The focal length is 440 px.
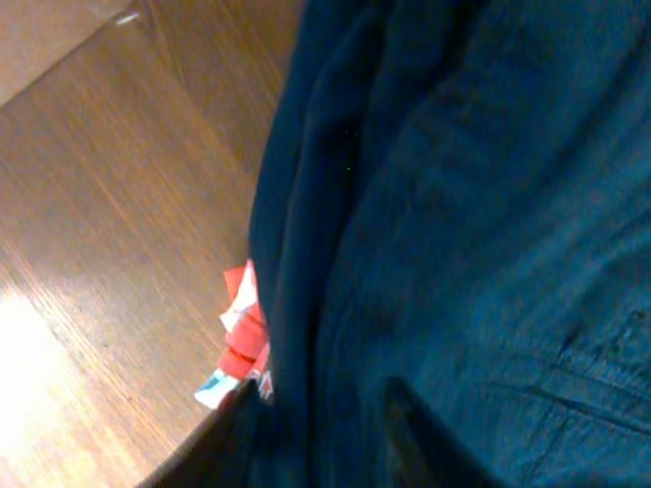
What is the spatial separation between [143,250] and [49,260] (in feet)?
0.244

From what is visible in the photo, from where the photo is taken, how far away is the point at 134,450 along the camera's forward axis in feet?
1.112

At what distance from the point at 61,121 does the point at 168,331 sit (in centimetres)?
18.3

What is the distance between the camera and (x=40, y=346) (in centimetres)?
34.1

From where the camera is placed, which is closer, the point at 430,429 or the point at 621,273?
the point at 430,429

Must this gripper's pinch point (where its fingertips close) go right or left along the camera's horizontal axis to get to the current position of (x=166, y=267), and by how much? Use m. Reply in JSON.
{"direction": "left", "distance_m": 0.121}

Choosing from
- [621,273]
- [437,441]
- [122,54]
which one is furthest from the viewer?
[122,54]

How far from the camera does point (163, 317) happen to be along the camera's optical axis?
0.338m

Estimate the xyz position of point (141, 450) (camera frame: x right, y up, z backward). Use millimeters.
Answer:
(-142, -160, -339)

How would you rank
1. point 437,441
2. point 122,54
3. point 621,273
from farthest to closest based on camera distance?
point 122,54
point 621,273
point 437,441

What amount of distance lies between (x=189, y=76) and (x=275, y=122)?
0.259ft

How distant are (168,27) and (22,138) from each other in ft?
0.468

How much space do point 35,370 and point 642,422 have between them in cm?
45.7

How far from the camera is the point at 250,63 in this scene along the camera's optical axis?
1.097 feet

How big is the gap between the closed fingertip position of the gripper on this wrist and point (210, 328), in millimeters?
258

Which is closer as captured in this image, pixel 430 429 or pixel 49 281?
pixel 430 429

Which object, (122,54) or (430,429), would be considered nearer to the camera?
(430,429)

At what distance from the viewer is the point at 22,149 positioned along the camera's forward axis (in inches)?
13.35

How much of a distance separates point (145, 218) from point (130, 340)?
9.5 cm

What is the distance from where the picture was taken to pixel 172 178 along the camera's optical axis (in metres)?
0.337

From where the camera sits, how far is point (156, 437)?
338 millimetres

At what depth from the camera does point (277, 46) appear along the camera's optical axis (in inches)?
13.13

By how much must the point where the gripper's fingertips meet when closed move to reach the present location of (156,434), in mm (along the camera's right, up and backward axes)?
(-130, -113, -243)

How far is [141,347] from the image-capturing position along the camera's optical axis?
1.111 feet

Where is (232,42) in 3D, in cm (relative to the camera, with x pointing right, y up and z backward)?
(-7.1, 15.4, -33.5)

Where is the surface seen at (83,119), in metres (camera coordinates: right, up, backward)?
(-0.187, 0.096, -0.339)

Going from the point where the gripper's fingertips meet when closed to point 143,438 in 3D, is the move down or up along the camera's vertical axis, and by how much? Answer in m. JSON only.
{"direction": "down", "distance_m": 0.117}
